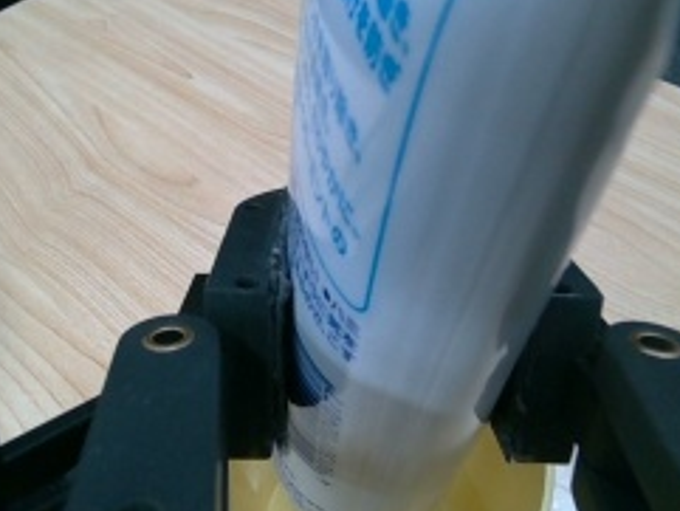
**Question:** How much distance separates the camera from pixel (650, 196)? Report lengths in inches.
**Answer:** 12.3 in.

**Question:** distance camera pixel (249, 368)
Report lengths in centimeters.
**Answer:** 8.0 cm.

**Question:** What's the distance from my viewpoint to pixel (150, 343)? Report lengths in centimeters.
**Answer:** 7.2 cm.

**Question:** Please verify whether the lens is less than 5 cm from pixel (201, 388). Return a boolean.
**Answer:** False

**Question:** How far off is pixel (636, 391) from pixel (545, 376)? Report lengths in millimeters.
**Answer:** 15 mm.

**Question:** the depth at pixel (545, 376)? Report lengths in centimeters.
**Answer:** 8.0 cm.

